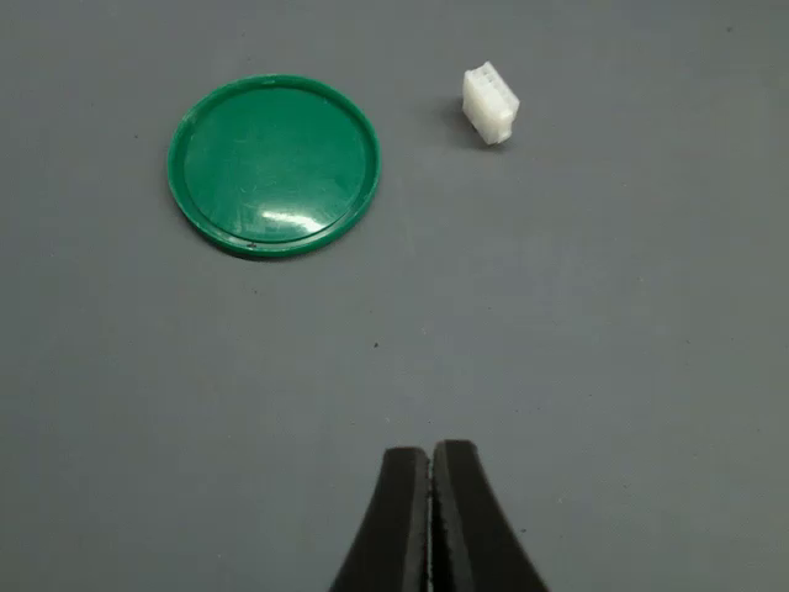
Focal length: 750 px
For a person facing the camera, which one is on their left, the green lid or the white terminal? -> the white terminal
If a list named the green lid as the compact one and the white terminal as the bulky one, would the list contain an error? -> yes
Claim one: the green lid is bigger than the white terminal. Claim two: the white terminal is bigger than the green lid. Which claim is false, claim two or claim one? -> claim two
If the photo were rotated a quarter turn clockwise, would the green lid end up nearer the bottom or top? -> top
